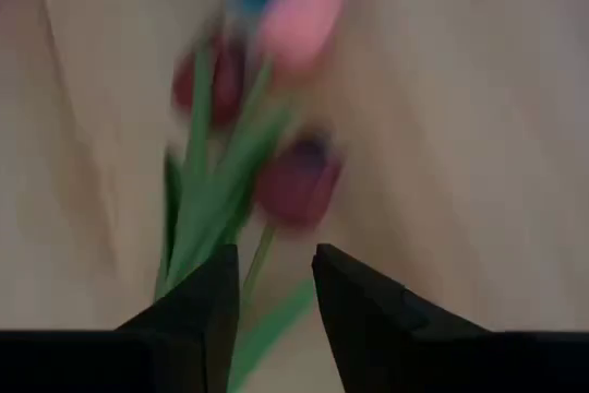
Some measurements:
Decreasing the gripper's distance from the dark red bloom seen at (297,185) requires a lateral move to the right.
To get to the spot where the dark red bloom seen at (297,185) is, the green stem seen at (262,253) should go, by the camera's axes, 0.5 inches right, 1.3 inches up and 1.0 inches back.
